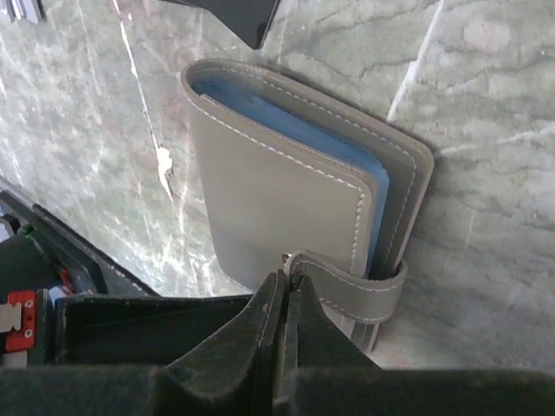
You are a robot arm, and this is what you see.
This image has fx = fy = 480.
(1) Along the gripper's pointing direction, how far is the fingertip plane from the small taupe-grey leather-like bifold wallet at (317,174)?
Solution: 0.5 in
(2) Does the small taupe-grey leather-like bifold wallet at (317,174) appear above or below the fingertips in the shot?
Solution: above
